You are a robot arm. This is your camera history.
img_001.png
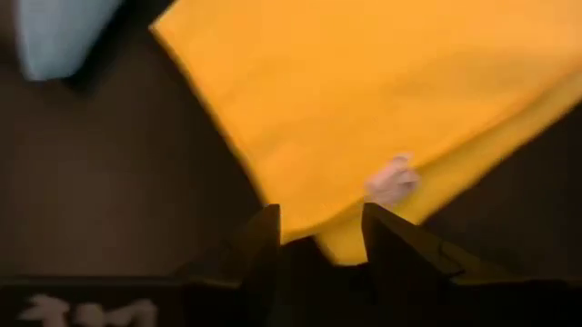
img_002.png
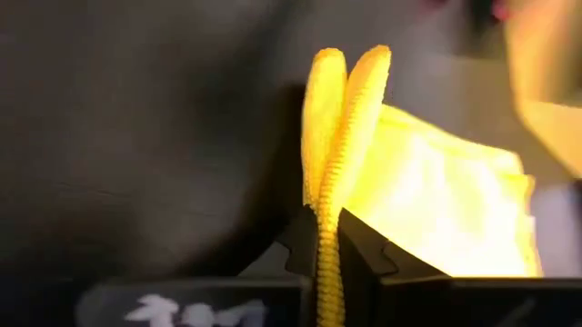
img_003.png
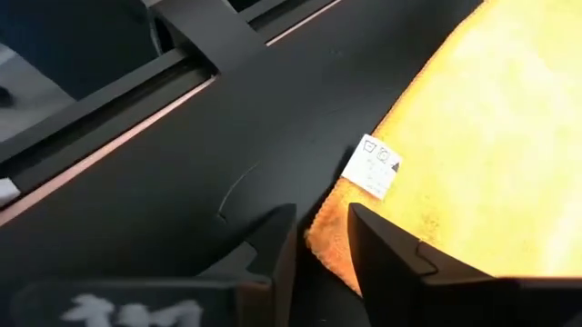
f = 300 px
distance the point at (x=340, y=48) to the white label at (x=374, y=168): 6.2 cm
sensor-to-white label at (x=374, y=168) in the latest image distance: 12.2 cm
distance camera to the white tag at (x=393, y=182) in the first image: 13.2 cm
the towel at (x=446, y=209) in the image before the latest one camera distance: 16.6 cm
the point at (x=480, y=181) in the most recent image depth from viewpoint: 14.1 cm
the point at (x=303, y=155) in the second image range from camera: 10.9 cm
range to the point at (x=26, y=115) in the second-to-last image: 7.9 cm
